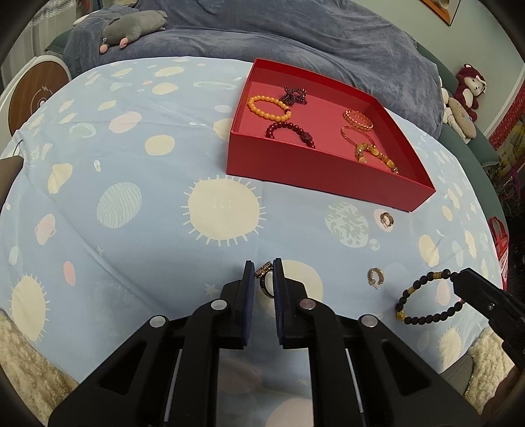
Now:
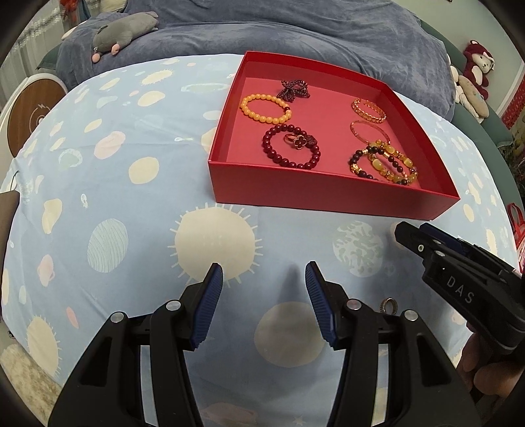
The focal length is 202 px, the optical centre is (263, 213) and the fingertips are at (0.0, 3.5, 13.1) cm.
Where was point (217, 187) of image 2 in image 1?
[231, 159]
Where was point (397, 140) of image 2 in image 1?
[381, 145]
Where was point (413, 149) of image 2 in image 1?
[396, 154]
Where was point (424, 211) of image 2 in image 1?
[403, 203]
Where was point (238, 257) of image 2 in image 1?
[245, 220]
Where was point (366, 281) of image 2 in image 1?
[354, 251]
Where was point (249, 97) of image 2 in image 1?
[255, 97]
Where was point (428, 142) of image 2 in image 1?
[410, 149]
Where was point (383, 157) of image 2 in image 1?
[368, 156]
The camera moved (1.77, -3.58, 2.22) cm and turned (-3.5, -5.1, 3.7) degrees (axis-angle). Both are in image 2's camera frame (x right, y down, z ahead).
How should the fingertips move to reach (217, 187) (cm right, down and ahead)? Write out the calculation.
Same point in image 1: (231, 159)
Lens distortion: small
With the camera's turn undone = (231, 159) rotated by (3.5, 5.1, -3.7) degrees = (245, 148)
Shift in y = 148 - 187 = -39 px
Pixels from centre = 148 - 213 = -65 px
Depth = (focal length * move down - pixels from centre * move ahead) / shift = (202 * (-3.58) - (-65) * 2.22) / (-39) = (-723.16 - (-144.3)) / (-39) = -578.86 / (-39) = 14.8 cm
Right of the camera = (x - centre x) * depth / focal length = (217 - 263) * 14.8 / 202 = -3.4 cm
Down from the camera = (y - centre y) * depth / focal length = (187 - 213) * 14.8 / 202 = -1.9 cm
Offset = (right, down, depth) - fingertips = (-3.4, -1.9, 14.8) - (0.0, 3.5, 13.1) = (-3.4, -5.4, 1.7) cm
Between the fingers? no
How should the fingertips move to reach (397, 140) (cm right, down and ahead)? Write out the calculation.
Same point in image 1: (381, 145)
Lens distortion: noticeable, but triangulation still works here
With the camera's turn undone = (381, 145) rotated by (3.5, 5.1, -3.7) degrees = (404, 118)
Shift in y = 118 - 140 = -22 px
Pixels from centre = 118 - 213 = -95 px
Depth = (focal length * move down - pixels from centre * move ahead) / shift = (202 * (-3.58) - (-95) * 2.22) / (-22) = (-723.16 - (-210.9)) / (-22) = -512.26 / (-22) = 23.3 cm
Right of the camera ≈ 19.6 cm
Down from the camera ≈ -10.6 cm
Offset = (right, down, depth) - fingertips = (19.6, -10.6, 23.3) - (0.0, 3.5, 13.1) = (19.6, -14.1, 10.2) cm
Between the fingers? no
